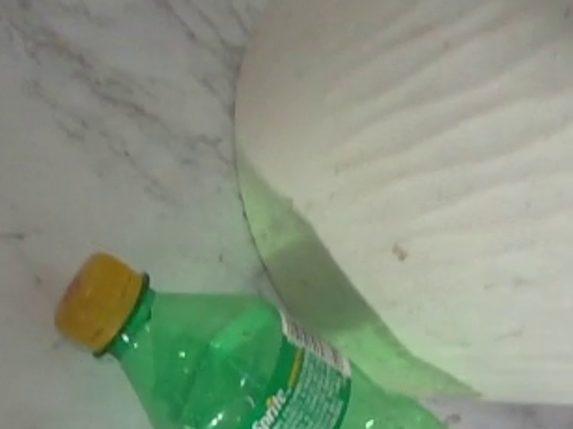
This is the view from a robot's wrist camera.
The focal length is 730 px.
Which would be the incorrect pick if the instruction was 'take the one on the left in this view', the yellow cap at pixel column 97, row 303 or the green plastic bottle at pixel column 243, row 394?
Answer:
The green plastic bottle.
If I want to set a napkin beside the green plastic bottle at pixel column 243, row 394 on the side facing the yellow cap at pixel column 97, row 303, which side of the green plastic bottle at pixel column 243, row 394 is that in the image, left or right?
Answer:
Left.
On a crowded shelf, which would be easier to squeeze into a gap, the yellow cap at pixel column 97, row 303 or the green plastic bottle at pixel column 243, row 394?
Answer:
The yellow cap.
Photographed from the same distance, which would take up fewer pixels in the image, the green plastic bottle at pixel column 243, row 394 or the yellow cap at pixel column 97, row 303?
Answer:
The yellow cap.
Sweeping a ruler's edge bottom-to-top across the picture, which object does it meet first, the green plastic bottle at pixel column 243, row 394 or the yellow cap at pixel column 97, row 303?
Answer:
The green plastic bottle.
